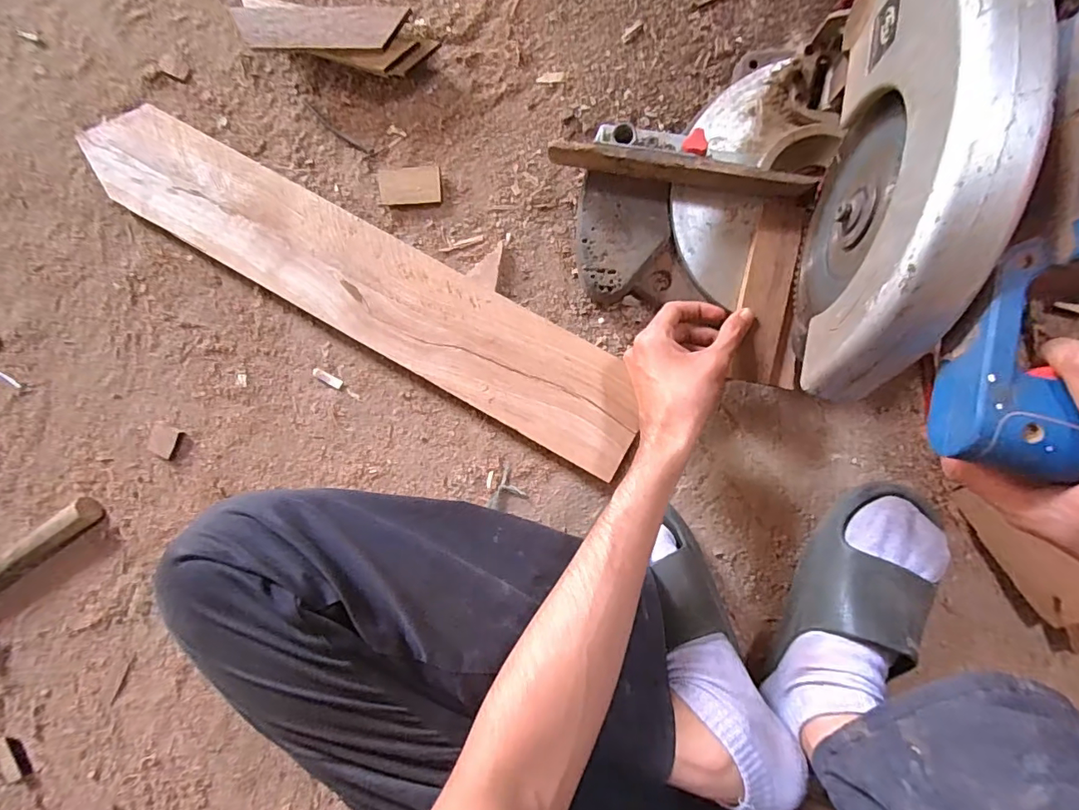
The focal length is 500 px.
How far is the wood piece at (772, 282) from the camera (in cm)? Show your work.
Opposite edges: (779, 198), (761, 384)
Real size: about 15.8 cm
Size in the image = sqrt((779 - 761)^2 + (384 - 198)^2) = 187 px
Distance from the camera = focal length * real size / size in the image = 500 * 15.8 / 187 = 42.2 cm
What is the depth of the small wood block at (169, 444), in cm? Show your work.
Opposite edges: (172, 426), (157, 457)
Real size: about 3.9 cm
Size in the image = sqrt((172 - 157)^2 + (457 - 426)^2) = 34 px
Distance from the camera = focal length * real size / size in the image = 500 * 3.9 / 34 = 57.4 cm
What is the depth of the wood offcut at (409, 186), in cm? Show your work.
Opposite edges: (378, 189), (441, 184)
Real size: about 6.3 cm
Size in the image = sqrt((441 - 378)^2 + (189 - 184)^2) = 63 px
Distance from the camera = focal length * real size / size in the image = 500 * 6.3 / 63 = 50.0 cm
